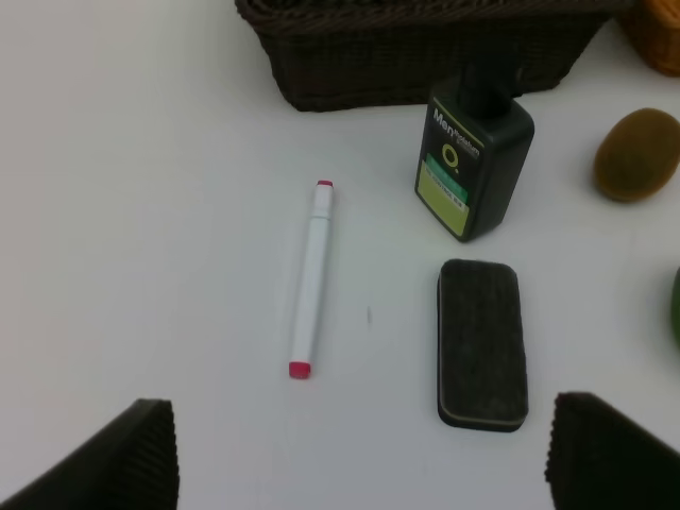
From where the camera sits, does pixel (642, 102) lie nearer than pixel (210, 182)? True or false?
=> False
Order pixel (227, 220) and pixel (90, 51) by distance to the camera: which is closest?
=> Pixel (227, 220)
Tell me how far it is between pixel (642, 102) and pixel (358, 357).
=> 354 millimeters
